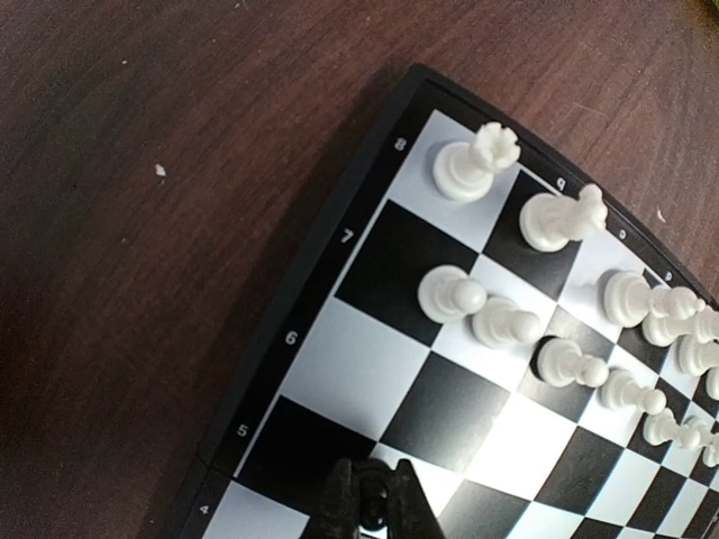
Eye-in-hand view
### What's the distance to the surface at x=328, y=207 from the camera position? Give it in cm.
Approximately 10.4 cm.

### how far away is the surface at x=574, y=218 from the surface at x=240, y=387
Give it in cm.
Approximately 10.1 cm.

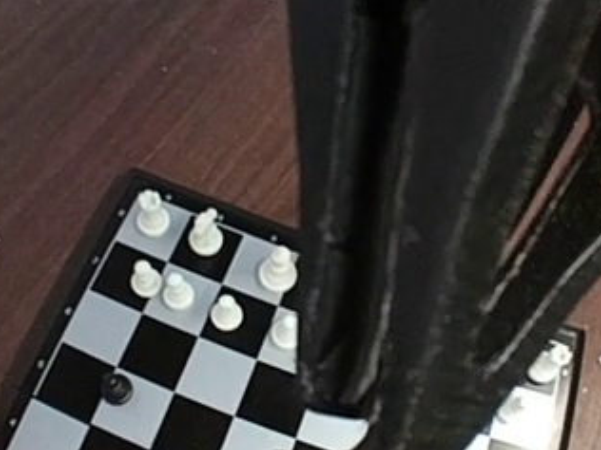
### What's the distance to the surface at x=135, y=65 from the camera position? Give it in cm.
Approximately 41.9 cm.

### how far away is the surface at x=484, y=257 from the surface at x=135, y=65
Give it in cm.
Approximately 39.0 cm.

